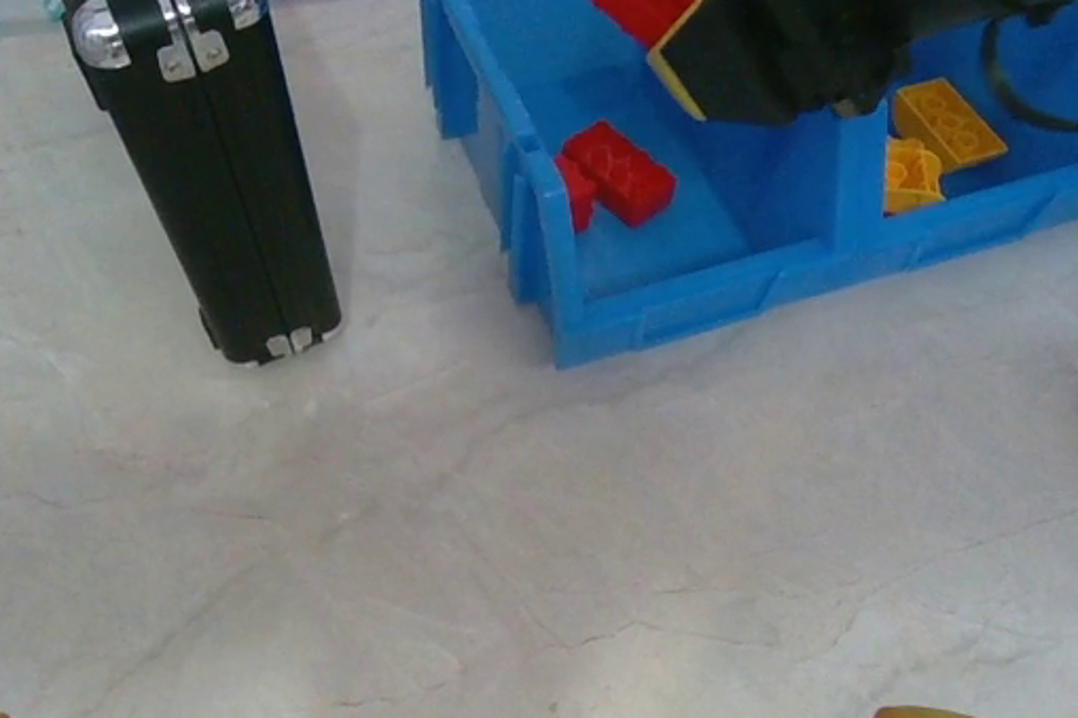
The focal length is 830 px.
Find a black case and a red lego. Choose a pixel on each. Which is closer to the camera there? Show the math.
Black case: pixel (166, 5), depth ≈ 26.3 cm
Red lego: pixel (638, 185), depth ≈ 46.8 cm
Depths: 26.3 < 46.8
Answer: black case
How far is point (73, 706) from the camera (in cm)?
37.2
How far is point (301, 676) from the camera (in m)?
0.37
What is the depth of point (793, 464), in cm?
41.0
